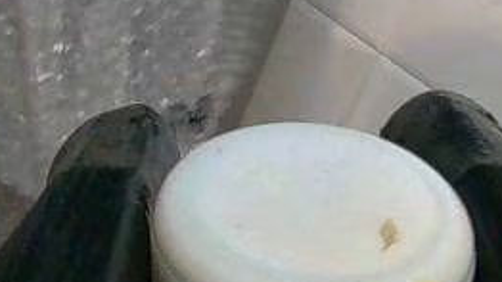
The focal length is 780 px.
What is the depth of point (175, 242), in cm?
6.7
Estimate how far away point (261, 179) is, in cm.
7.3
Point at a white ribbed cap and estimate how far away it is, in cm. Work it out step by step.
Pixel: (313, 248)
Edges: (154, 281), (470, 281)
Apparent size = 470 - 154 = 316 px
Physical size ≈ 2.7 cm
Distance = focal length × physical size / apparent size = 780 × 2.7 / 316 = 6.7 cm
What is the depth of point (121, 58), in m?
0.310
